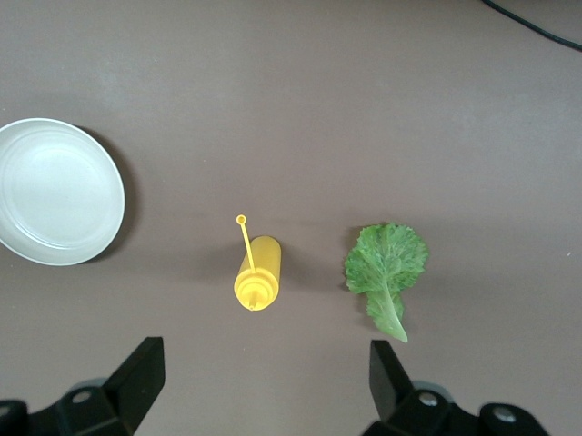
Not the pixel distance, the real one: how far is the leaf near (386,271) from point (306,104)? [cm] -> Approx. 25.7 cm
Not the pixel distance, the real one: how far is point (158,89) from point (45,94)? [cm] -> Approx. 15.1 cm
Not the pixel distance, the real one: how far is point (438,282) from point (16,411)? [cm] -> Approx. 52.2 cm
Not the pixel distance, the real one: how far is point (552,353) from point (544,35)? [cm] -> Approx. 47.2 cm
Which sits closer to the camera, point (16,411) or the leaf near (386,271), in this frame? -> Point (16,411)
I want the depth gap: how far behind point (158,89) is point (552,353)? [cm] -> Approx. 9.1 cm
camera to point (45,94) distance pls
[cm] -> Approx. 46.2 cm
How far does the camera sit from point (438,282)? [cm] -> Approx. 52.7 cm
